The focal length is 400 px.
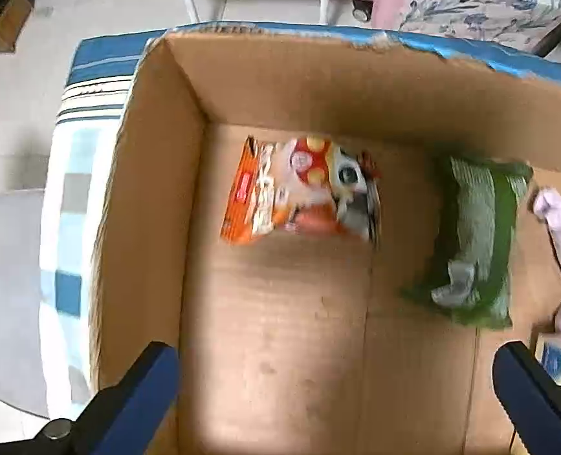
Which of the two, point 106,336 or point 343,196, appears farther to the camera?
point 343,196

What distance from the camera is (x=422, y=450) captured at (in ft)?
0.76

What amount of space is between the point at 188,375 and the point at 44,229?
15.9 cm

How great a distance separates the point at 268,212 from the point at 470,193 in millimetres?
116

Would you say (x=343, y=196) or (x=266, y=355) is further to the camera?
(x=266, y=355)

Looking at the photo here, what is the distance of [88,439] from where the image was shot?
0.224 ft

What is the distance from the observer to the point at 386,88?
0.19m

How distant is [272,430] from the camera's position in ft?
0.77

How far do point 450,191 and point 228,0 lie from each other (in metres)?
1.13

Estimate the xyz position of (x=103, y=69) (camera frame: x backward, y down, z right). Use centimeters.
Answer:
(-28.4, -12.7, -14.8)

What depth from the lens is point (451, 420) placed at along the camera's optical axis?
0.23m

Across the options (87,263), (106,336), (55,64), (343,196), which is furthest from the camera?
(55,64)

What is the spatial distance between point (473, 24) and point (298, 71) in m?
0.94

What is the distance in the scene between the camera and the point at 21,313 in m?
0.56

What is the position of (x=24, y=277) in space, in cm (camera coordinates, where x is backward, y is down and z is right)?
(-56.7, 8.2, -43.7)

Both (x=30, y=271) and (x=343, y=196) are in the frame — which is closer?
(x=343, y=196)

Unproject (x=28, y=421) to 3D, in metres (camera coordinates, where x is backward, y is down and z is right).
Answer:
(-0.841, 0.523, -0.719)

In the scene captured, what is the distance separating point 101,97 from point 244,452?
0.911 feet

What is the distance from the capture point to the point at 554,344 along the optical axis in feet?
0.65

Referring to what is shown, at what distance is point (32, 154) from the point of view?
41.80 inches

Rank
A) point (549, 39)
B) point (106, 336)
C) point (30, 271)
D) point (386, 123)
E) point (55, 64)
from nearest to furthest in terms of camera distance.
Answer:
point (106, 336) < point (386, 123) < point (30, 271) < point (549, 39) < point (55, 64)

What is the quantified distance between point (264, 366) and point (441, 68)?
0.655ft

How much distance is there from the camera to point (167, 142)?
0.20 meters
